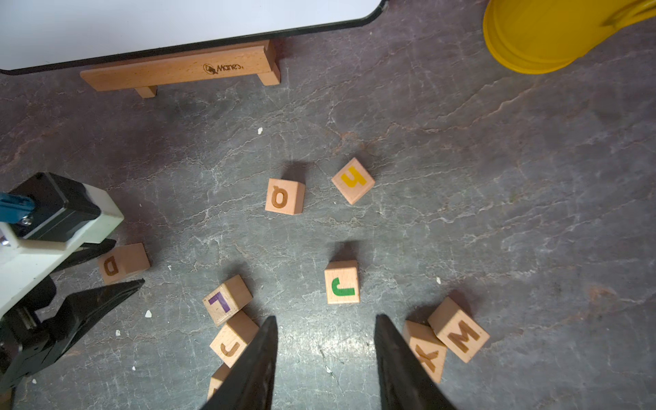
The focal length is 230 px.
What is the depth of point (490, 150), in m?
0.217
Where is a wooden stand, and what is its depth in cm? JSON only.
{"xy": [247, 58], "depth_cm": 19.9}
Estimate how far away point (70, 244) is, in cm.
15.9
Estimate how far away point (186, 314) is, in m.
0.265
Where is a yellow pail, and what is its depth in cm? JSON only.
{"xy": [538, 35], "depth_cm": 17.7}
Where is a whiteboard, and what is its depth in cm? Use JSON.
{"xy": [62, 33], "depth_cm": 20.9}
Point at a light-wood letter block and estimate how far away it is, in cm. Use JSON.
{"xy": [456, 329], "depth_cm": 19.1}
